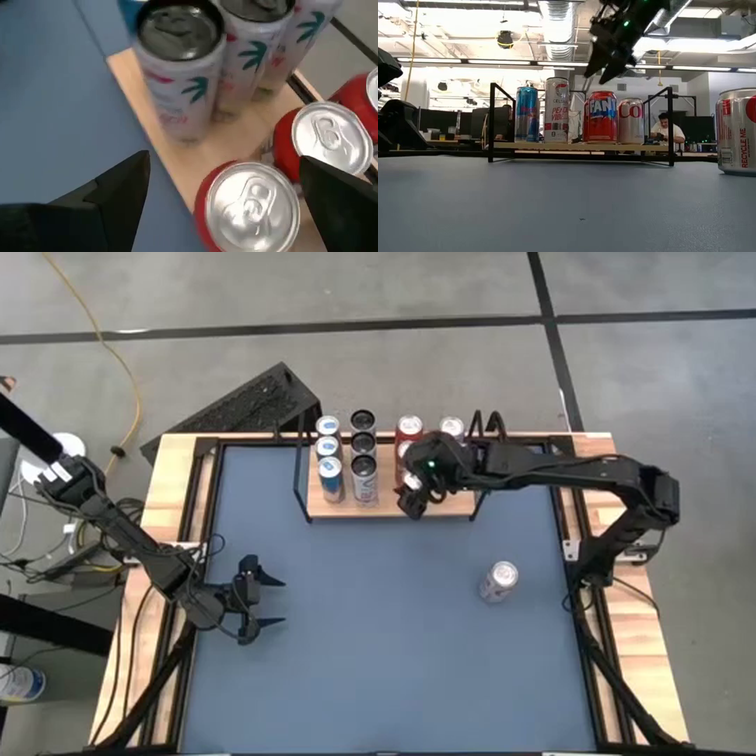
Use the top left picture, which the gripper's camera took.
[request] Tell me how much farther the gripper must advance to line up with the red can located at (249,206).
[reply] 1.2 centimetres
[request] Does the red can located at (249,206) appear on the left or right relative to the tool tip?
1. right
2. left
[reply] 1. right
